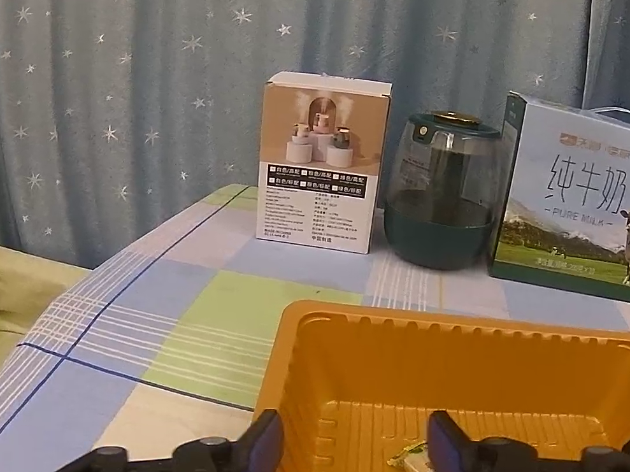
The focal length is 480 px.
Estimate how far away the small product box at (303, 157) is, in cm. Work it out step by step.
Real size ≈ 13.1 cm
Edge pixels: (259, 151), (380, 169)
Apparent size = sqrt((380 - 259)^2 + (169 - 151)^2) = 122 px
Distance from the camera = focal length * real size / apparent size = 480 * 13.1 / 122 = 51.5 cm
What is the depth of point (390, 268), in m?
0.513
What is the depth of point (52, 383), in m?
0.303
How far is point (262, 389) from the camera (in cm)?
24.4
